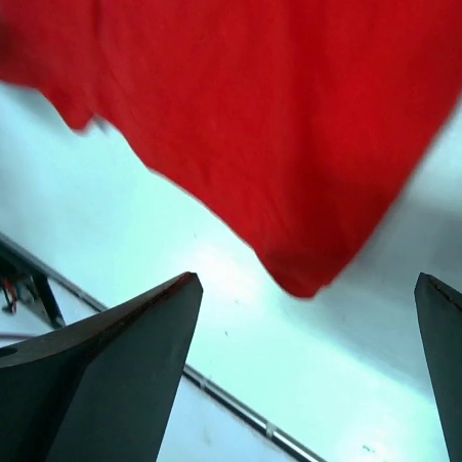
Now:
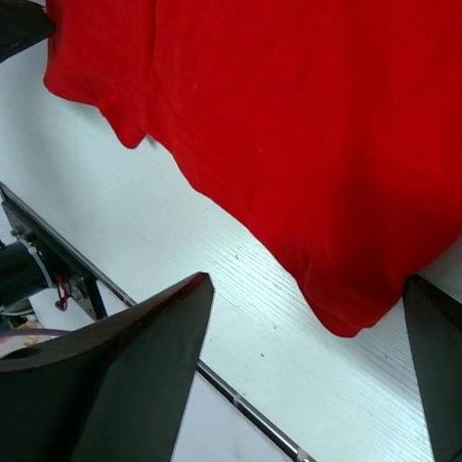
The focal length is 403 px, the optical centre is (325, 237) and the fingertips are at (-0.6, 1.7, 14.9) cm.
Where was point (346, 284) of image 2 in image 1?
[300, 247]
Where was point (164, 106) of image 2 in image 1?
[112, 85]
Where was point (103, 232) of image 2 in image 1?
[53, 225]
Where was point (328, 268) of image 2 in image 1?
[286, 235]
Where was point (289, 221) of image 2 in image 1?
[244, 193]
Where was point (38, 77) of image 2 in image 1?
out of view
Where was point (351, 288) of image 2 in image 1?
[306, 250]
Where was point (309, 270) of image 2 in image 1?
[267, 239]
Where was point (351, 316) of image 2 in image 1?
[310, 276]
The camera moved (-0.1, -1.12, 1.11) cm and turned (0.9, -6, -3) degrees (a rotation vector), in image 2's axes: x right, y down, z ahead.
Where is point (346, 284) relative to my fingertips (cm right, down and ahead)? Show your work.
In image 1: (300, 247)
Lens distortion: small
Corrected for the turn = (300, 247) rotated by (-0.9, 6, 3) degrees = (342, 253)
Shift in y = 253 − 284 = -31 px
Pixels from centre = 253 − 237 = 16 px
Depth = (focal length × move down − pixels from centre × move ahead) ÷ shift = (403 × (-1.12) − 16 × 1.11) ÷ (-31) = (-451.36 − 17.76) ÷ (-31) = -469.12 ÷ (-31) = 15.1 cm
Right of the camera = (x − centre x) × depth ÷ focal length = (346 − 325) × 15.1 ÷ 403 = 0.8 cm
Down from the camera = (y − centre y) × depth ÷ focal length = (284 − 237) × 15.1 ÷ 403 = 1.8 cm
From the fingertips = (right, down, depth) − fingertips = (0.8, 1.8, 15.1) − (-0.6, 1.7, 14.9) = (1.4, 0.1, 0.2) cm
Between the fingers? yes
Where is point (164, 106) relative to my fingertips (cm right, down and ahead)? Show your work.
In image 1: (112, 85)
Lens distortion: small, but the shift is too small to rely on once the turn is undone
Estimated depth ≈ 19.0 cm
Right of the camera ≈ -7.7 cm
Down from the camera ≈ -6.3 cm
From the fingertips = (right, down, depth) − fingertips = (-7.7, -6.3, 19.0) − (-0.6, 1.7, 14.9) = (-7.1, -8.0, 4.1) cm
Between the fingers? no
